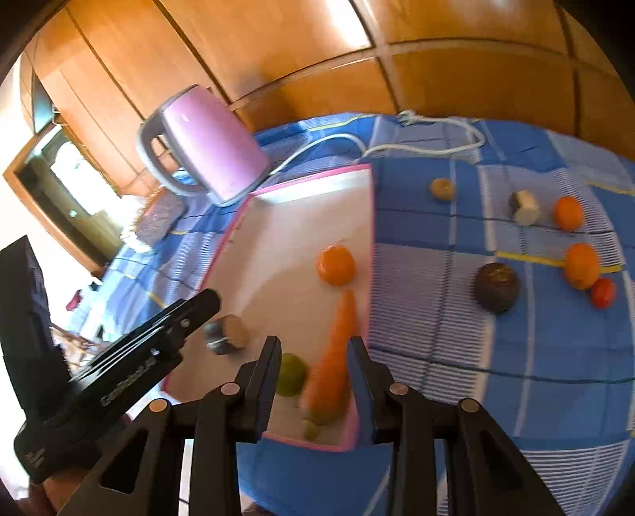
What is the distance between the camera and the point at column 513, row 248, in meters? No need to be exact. Approximately 0.17 meters.
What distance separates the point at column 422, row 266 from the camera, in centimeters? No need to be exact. It's roughly 20 centimeters from the lens.
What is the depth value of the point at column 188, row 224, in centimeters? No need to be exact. Roughly 50 centimeters from the viewpoint.
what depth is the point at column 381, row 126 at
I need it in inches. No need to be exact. Around 14 inches.
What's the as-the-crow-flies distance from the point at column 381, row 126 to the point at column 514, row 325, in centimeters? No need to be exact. Estimated: 38 centimeters.
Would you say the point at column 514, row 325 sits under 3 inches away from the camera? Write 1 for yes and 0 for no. 0
